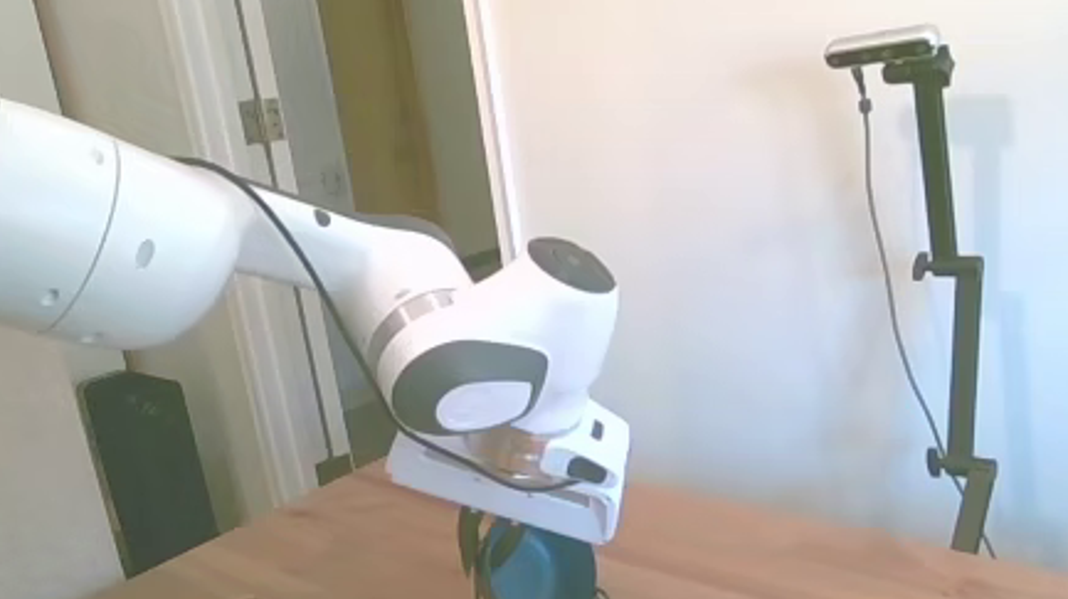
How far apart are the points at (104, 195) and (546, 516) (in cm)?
45.3
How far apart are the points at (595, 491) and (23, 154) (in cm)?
47.2
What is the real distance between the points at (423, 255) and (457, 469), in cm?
19.4
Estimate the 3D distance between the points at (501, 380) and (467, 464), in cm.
16.8
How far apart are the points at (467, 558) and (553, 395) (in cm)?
23.2
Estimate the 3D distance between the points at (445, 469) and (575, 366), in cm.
17.3
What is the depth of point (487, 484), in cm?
79.6
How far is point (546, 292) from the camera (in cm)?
65.6
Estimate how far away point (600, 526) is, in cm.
80.0
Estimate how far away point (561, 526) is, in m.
0.81
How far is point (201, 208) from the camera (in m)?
0.51
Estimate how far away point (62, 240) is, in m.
0.45
